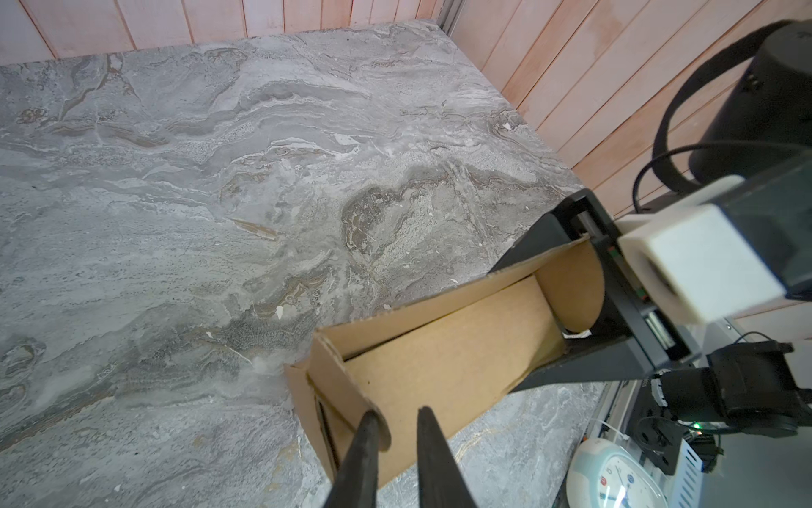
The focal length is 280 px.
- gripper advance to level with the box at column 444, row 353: 3.7 cm
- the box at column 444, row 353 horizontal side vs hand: right
